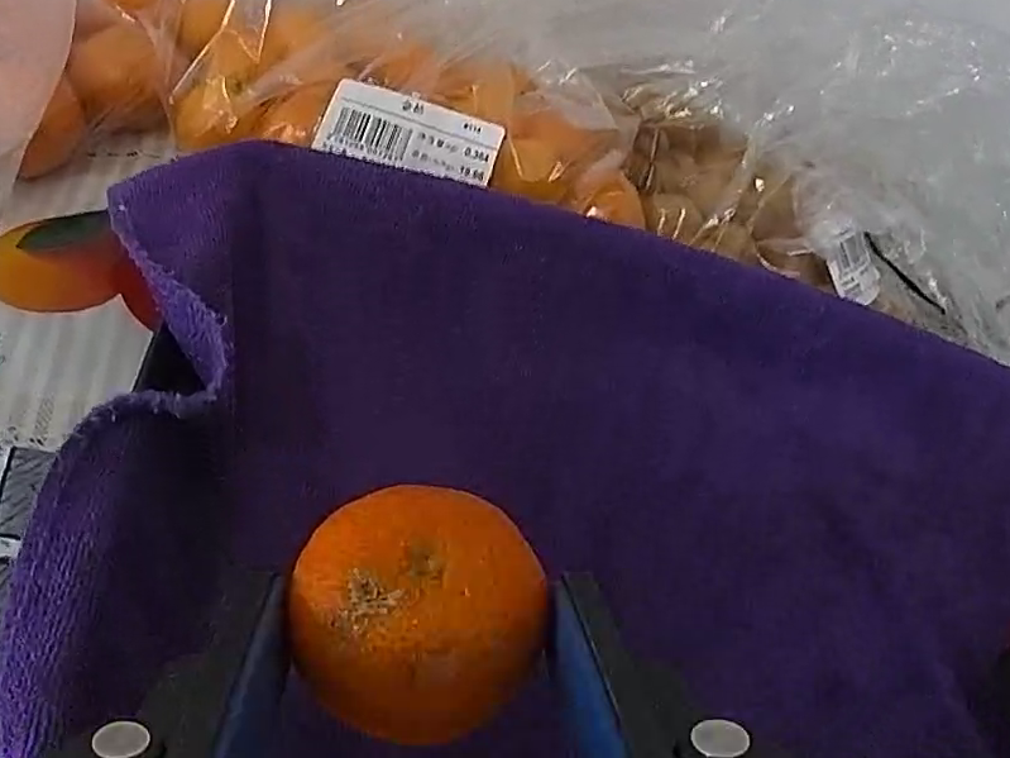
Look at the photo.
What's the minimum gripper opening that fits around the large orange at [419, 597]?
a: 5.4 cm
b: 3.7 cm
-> b
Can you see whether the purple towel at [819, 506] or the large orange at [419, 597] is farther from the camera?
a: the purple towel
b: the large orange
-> a
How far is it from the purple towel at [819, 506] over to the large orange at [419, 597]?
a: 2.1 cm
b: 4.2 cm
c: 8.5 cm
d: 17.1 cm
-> d
